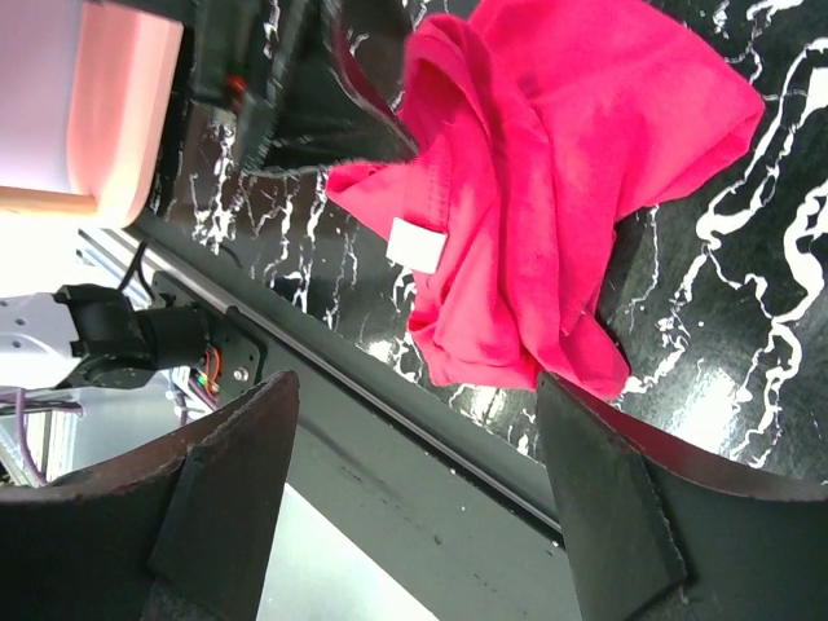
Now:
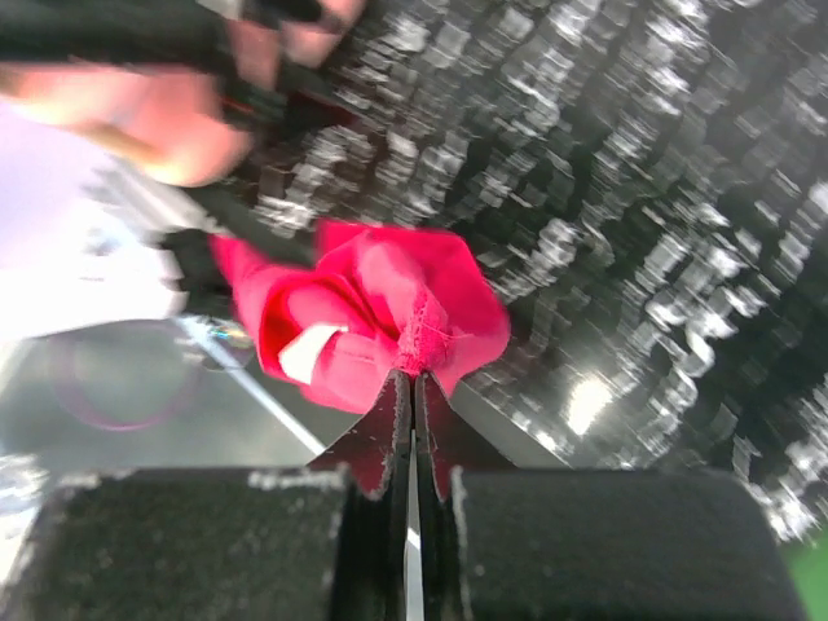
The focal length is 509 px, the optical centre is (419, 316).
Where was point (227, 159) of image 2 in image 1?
[137, 184]
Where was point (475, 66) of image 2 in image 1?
out of view
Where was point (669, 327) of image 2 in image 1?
[721, 241]
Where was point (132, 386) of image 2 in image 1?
hidden
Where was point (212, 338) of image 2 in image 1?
[184, 387]
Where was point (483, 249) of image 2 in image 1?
hidden
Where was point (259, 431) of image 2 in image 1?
hidden
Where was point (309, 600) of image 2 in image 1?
on the gripper
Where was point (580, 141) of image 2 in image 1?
out of view
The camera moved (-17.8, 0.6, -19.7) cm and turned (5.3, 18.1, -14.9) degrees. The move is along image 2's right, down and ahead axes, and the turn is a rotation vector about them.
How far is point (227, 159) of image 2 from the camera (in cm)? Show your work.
In image 1: (137, 184)
Lens distortion: small
With the camera's turn undone = (137, 184) rotated by (-5.3, -18.1, 14.9) degrees = (-58, 99)
Disparity in x = -58 - 227 = -285 px
Pixels from centre = -58 - 419 = -477 px
Depth = (focal length * move right - pixels from centre * move ahead) / disparity = (509 * (-17.8) - (-477) * (-19.7)) / (-285) = (-9060.2 - 9396.9) / (-285) = -18457.1 / (-285) = 64.8 cm
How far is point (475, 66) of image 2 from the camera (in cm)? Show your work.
In image 1: out of view, so can't triangulate
Depth by eye ≈ 59.1 cm
